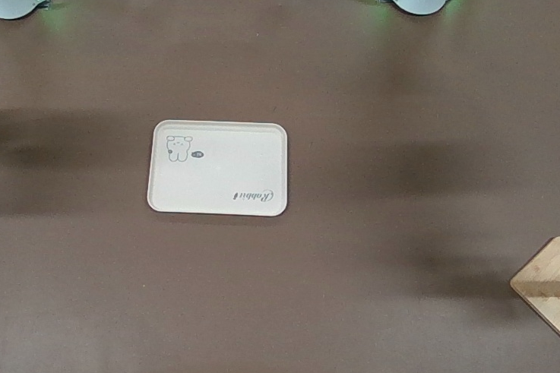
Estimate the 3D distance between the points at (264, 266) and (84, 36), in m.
0.724
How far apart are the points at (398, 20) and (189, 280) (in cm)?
82.9
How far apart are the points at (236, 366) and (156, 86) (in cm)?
65.4
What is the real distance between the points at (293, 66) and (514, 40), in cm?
55.3
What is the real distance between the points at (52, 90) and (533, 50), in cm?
118.1
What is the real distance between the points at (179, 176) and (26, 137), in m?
0.373
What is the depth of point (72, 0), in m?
1.301
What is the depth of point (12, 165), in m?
1.143
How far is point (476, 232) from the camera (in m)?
1.066
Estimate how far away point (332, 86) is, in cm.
119.8
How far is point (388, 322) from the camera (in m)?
1.005
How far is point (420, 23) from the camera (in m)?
1.255
